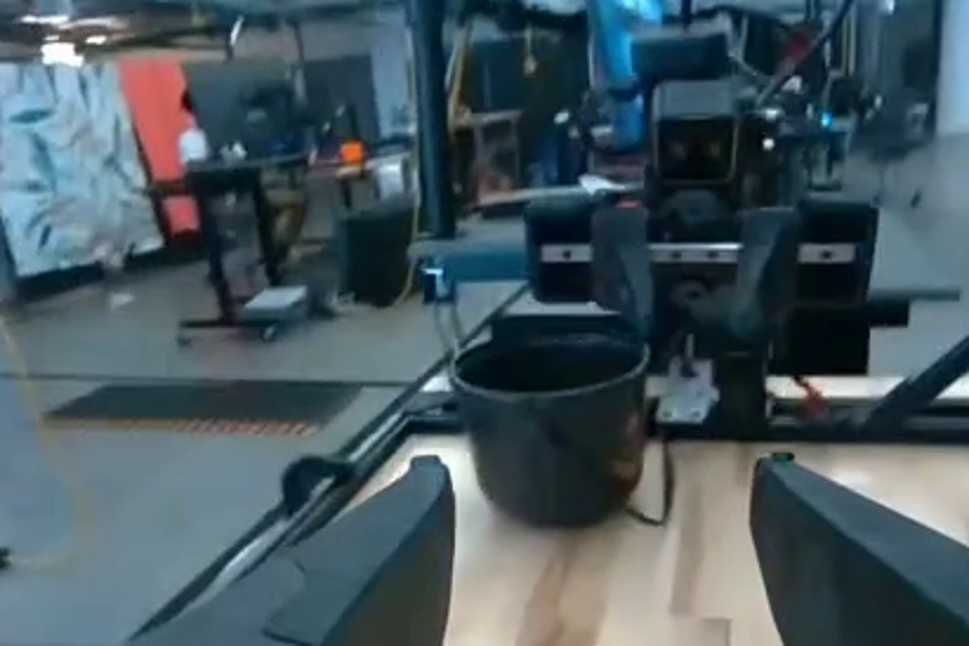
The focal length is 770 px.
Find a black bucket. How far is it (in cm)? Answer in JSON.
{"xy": [564, 430], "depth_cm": 60.0}
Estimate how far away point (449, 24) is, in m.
1.167
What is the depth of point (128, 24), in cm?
535.9
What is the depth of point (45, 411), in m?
3.457
